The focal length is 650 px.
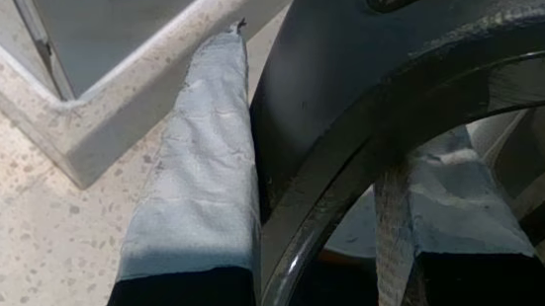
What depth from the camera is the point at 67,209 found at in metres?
0.30

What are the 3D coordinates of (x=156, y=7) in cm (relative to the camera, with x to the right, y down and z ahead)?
(-5.1, -6.4, 27.4)

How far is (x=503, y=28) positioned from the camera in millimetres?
75

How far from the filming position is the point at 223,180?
9.5 cm

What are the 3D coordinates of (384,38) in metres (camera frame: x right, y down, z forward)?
(0.015, -0.015, 0.084)

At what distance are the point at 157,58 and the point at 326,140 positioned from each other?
20.8 cm

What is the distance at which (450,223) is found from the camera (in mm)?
91

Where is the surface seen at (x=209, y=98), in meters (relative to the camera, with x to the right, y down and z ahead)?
(-0.011, -0.009, 0.108)

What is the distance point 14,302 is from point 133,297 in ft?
0.75

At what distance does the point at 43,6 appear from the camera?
0.21 meters

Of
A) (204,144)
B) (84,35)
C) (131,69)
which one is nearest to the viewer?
(204,144)

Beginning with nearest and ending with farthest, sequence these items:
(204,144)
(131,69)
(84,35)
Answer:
(204,144) → (84,35) → (131,69)

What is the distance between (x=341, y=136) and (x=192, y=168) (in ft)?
0.07

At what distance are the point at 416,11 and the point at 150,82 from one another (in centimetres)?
21.7

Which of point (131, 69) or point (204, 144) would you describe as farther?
point (131, 69)

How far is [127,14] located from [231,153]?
17.9cm

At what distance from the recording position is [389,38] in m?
0.08

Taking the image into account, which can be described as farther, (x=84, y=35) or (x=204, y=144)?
(x=84, y=35)

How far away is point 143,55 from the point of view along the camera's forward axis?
286mm

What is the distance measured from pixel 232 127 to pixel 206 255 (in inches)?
1.02

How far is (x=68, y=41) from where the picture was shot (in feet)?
0.79

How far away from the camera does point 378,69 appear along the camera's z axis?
3.31 inches
